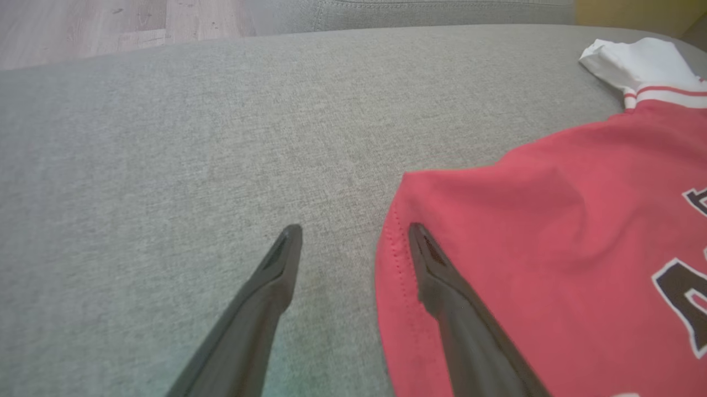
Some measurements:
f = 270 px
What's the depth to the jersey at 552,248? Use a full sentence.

From the viewpoint of this photo, the jersey at 552,248 is 12.4 cm away.

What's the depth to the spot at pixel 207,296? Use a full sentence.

From the viewpoint of this photo, the spot at pixel 207,296 is 10.6 cm away.

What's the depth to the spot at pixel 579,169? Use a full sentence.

From the viewpoint of this photo, the spot at pixel 579,169 is 15.4 cm away.

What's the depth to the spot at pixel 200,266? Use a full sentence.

From the viewpoint of this photo, the spot at pixel 200,266 is 11.2 cm away.

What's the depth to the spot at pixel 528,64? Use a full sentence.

From the viewpoint of this photo, the spot at pixel 528,64 is 22.6 cm away.

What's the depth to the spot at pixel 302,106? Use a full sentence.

From the viewpoint of this photo, the spot at pixel 302,106 is 16.5 cm away.

